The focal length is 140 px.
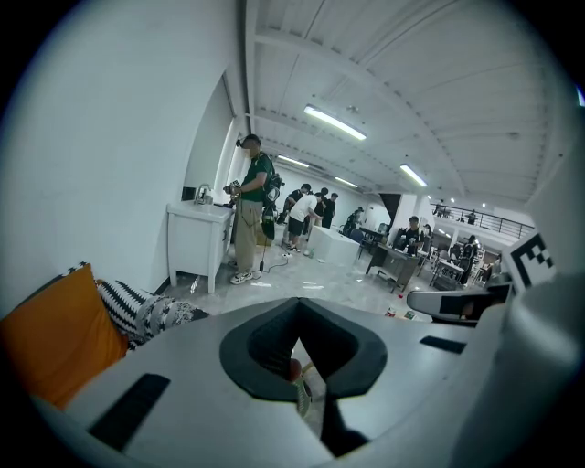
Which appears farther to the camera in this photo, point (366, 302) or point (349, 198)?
point (349, 198)

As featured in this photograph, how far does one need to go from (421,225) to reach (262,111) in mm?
6042

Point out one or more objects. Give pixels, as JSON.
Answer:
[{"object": "red bottle cap", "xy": [294, 369]}]

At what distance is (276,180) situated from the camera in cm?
141.2

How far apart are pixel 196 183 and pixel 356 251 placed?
11.215 feet

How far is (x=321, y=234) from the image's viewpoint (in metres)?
3.358

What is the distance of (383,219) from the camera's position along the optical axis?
5.063 meters

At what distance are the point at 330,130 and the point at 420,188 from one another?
409.7 centimetres

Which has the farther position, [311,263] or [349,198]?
[349,198]

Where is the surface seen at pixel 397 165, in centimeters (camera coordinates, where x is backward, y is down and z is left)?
(-319.7, -189.7, -288.3)

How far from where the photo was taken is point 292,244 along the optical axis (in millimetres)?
3311

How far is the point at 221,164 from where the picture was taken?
8.526ft

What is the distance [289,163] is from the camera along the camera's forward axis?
481.8 cm

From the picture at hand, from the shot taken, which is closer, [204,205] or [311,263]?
[204,205]

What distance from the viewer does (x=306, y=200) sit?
119.21 inches

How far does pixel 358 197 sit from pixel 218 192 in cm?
519.0

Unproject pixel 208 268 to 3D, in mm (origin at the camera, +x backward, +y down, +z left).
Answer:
(-1169, 343, 829)

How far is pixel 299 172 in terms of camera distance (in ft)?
16.306
